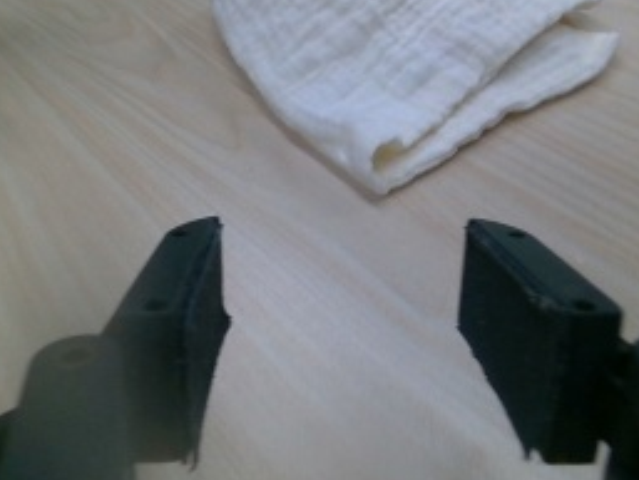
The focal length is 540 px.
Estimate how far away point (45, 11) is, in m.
0.358
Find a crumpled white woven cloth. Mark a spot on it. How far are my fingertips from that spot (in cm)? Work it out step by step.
Where the fingertips would meet: at (337, 267), depth ≈ 11.2 cm
Crumpled white woven cloth: at (404, 46), depth ≈ 22.6 cm
Forward = object depth - fingertip depth = 22.6 - 11.2 = 11.4 cm
Right of the fingertips ≈ 3.7 cm
Down from the fingertips ≈ -8.4 cm
Distance = √(forward² + right² + down²) = √(11.4² + 3.7² + (-8.4)²) = 14.6 cm
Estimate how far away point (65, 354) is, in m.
0.069
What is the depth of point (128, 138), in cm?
25.7
